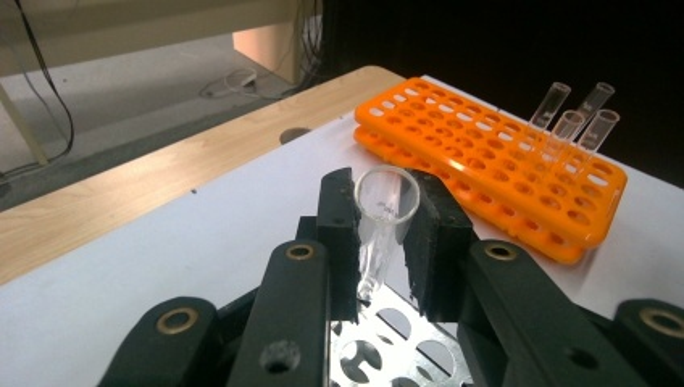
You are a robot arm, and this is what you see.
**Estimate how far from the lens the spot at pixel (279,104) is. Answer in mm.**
I'd say 480 millimeters.

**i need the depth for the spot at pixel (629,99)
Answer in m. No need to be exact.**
0.84 meters, roughly.

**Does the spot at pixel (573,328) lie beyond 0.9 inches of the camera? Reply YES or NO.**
YES

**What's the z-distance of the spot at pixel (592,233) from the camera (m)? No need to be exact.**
0.26 meters.

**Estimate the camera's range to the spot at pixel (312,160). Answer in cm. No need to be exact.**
Maybe 37 centimeters.

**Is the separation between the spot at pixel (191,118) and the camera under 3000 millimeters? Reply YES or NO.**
YES

